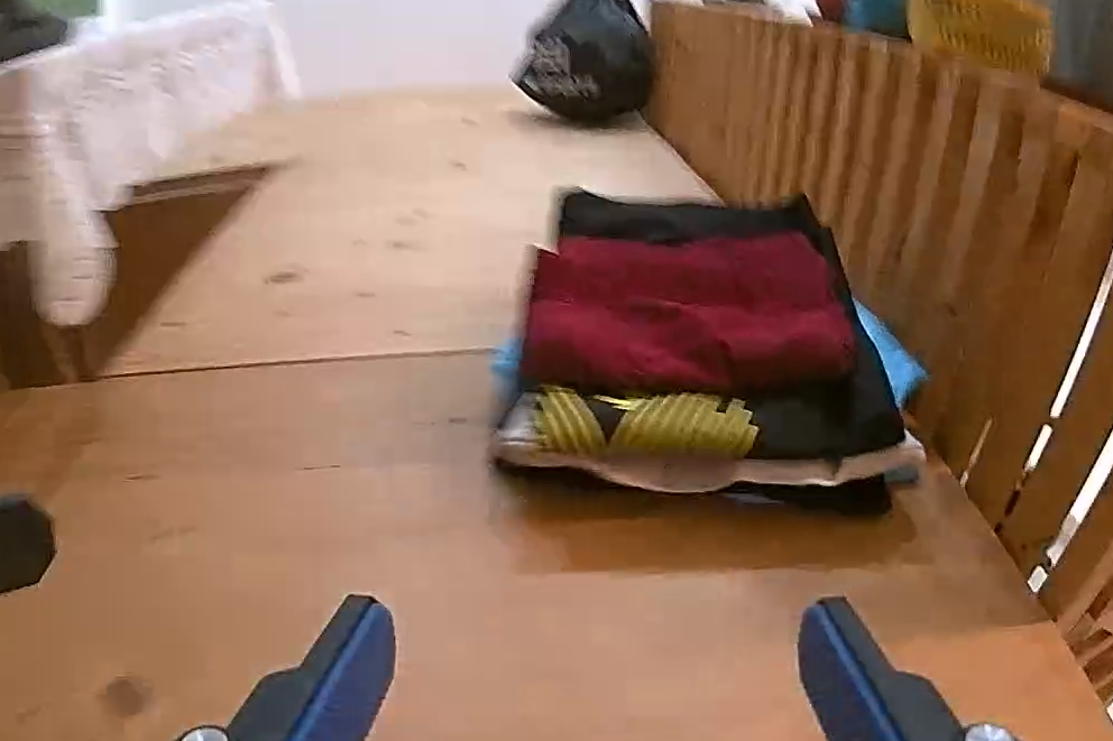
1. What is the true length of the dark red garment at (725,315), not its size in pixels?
214 mm
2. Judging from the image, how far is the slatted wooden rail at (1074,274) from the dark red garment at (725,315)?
225 mm
